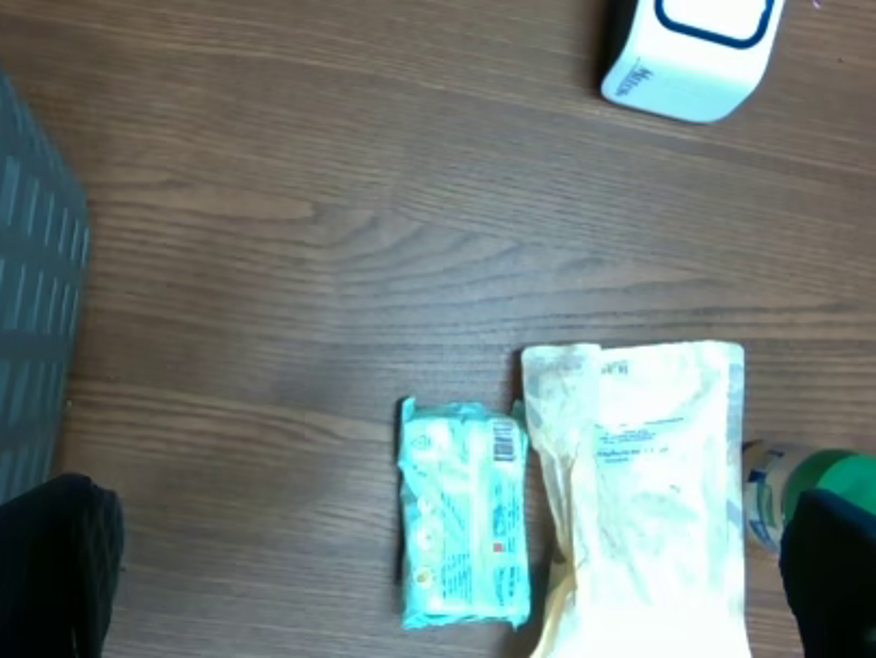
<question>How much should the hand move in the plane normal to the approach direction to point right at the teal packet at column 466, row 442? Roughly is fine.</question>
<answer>Move 1 centimetre right and 19 centimetres down.</answer>
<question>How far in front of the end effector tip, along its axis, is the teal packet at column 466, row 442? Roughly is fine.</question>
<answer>25 centimetres.</answer>
